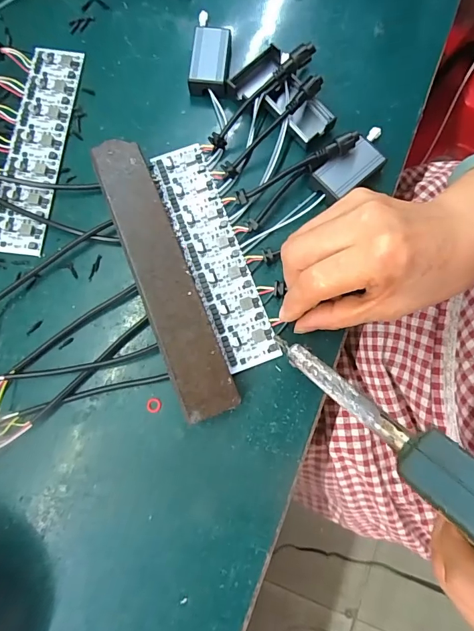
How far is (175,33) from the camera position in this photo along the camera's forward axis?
31.6 cm

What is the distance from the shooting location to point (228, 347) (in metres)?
0.272

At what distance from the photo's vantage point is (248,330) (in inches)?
10.79

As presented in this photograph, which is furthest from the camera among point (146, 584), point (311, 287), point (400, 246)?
point (146, 584)

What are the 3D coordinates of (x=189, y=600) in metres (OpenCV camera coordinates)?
(-0.029, 0.174, 0.250)

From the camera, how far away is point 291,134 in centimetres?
29.8

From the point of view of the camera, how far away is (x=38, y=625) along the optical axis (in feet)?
0.811

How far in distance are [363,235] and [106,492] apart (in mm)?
224

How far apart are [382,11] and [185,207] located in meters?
0.245

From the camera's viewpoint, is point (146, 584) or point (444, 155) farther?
point (444, 155)

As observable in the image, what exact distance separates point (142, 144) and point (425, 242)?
0.222 meters

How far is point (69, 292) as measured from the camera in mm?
282

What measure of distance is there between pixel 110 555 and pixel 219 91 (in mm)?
338

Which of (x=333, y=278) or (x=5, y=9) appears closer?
(x=333, y=278)

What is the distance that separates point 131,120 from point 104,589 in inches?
12.98

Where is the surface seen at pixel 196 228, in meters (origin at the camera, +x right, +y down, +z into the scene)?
(-0.030, -0.065, 0.286)

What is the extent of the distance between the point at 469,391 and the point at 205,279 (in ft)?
0.654

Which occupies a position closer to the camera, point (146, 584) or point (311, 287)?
point (311, 287)

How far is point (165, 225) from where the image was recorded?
0.266 m

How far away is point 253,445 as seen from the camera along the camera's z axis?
26.2 cm

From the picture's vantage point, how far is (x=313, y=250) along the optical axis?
0.732 ft

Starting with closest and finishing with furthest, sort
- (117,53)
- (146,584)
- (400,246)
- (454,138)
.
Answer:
1. (400,246)
2. (146,584)
3. (117,53)
4. (454,138)

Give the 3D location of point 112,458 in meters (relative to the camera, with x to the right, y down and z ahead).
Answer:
(-0.082, 0.093, 0.264)
